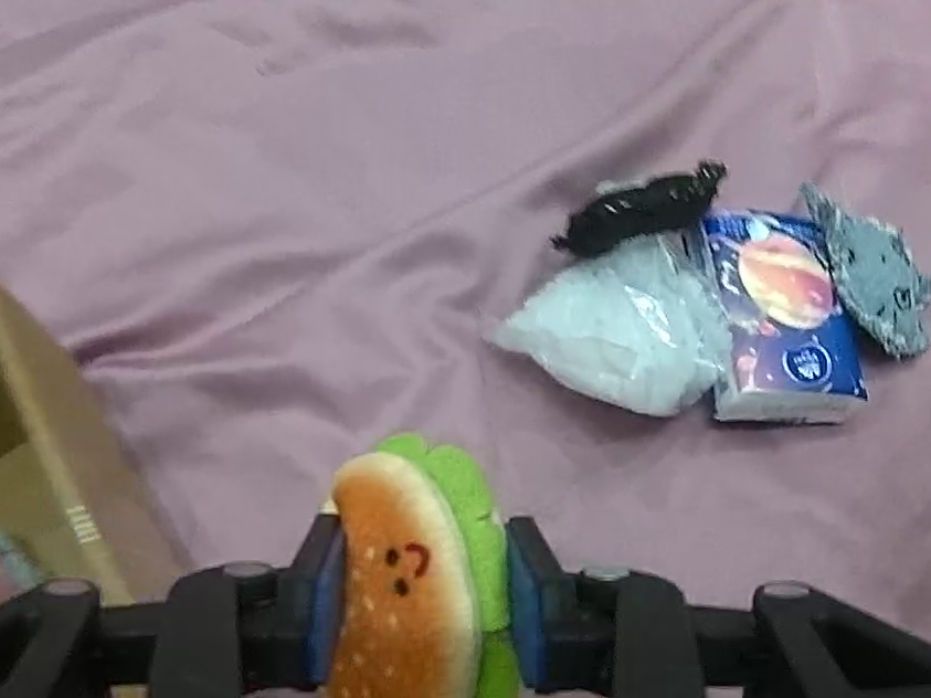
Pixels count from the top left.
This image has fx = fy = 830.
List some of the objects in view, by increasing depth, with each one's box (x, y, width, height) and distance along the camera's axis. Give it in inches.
- white plastic bag: [491, 235, 239, 181], 9.6 in
- blue tissue pack: [690, 211, 177, 212], 9.7 in

